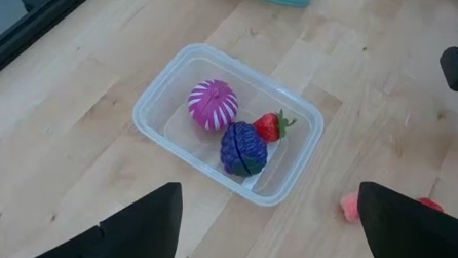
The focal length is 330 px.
TCP to the purple berry along tool axis: 216 mm.
the pink striped ball depth along approach from fingertips: 244 mm.
the small strawberry distance to camera: 361 mm.
